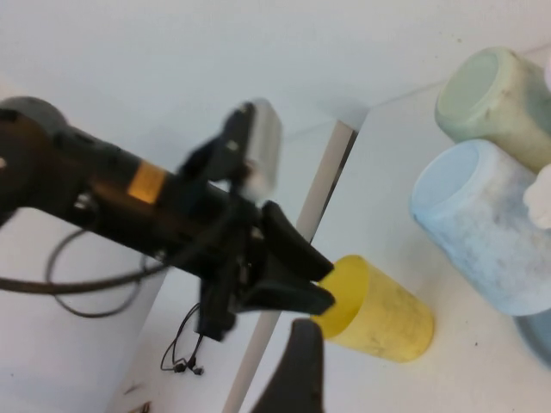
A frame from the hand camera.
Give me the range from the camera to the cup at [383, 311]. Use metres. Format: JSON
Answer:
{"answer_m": 0.424}
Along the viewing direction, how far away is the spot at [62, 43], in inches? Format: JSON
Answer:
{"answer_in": 39.7}
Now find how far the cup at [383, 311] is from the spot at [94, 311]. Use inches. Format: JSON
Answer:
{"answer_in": 48.4}
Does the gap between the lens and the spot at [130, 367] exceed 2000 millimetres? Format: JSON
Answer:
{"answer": false}
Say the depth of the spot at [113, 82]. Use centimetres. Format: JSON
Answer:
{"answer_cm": 108.9}
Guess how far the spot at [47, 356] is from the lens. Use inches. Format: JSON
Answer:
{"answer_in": 55.7}
